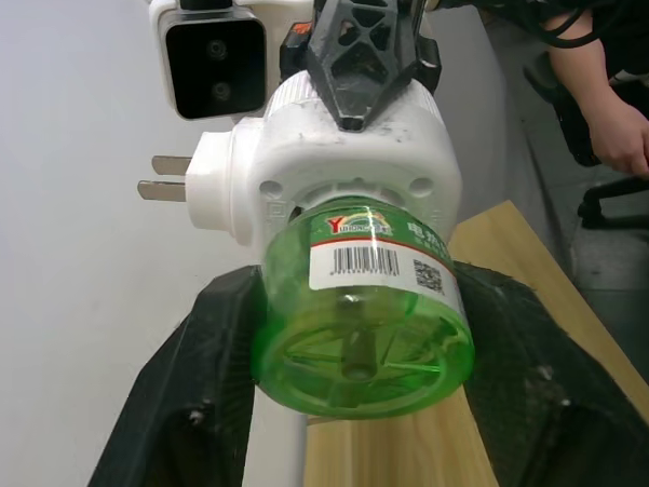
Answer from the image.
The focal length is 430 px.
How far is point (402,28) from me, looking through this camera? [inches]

4

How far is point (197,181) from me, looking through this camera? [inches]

4

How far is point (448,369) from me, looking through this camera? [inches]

3

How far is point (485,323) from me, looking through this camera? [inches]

3

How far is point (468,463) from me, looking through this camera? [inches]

15

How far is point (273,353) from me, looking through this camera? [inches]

3

